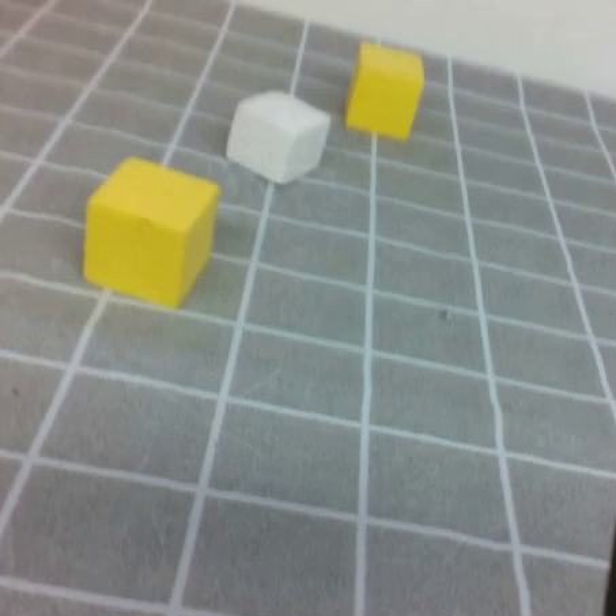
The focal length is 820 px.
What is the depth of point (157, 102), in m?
0.431
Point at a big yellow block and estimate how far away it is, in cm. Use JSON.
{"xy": [152, 230], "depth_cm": 28.8}
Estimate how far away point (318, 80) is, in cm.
50.1
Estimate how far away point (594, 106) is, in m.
0.577
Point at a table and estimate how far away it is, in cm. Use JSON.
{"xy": [457, 407], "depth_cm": 31.2}
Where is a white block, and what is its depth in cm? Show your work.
Position in the image: (276, 135)
Opposite edges: (234, 114), (321, 157)
Size in pixels = √((321 - 234)² + (157 - 114)²) = 97 px
True size ≈ 4.8 cm
Depth = focal length × true size / size in pixels = 820 × 4.8 / 97 = 40.6 cm
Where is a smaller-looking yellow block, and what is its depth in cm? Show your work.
Position in the image: (384, 91)
Opposite edges: (376, 133), (396, 49)
Size in pixels = √((396 - 376)² + (133 - 49)²) = 86 px
True size ≈ 4.9 cm
Depth = focal length × true size / size in pixels = 820 × 4.9 / 86 = 46.7 cm
